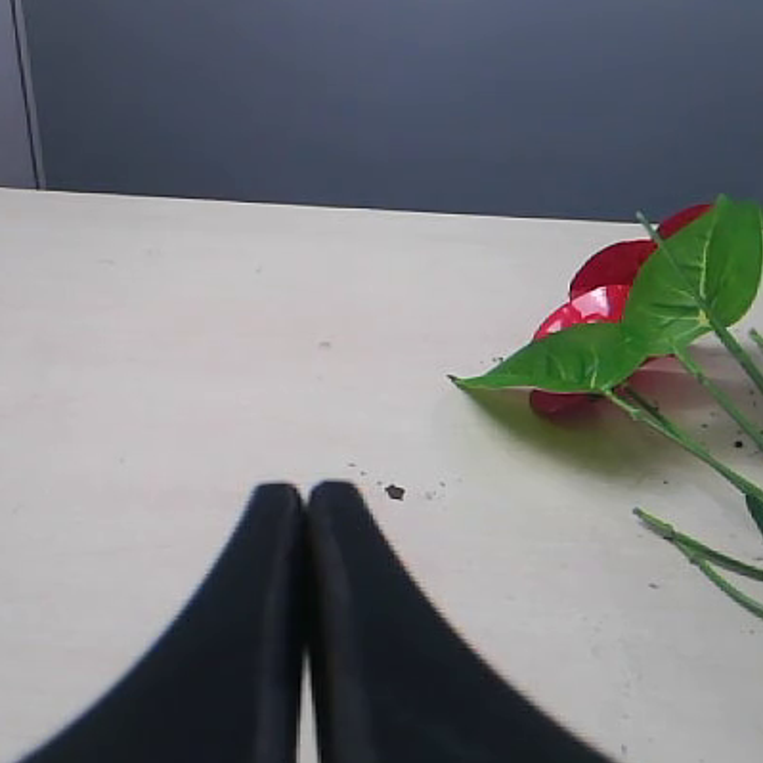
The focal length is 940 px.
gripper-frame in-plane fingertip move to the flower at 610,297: right 6.3 inches; down 3.6 inches
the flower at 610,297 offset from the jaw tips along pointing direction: 13.7 inches
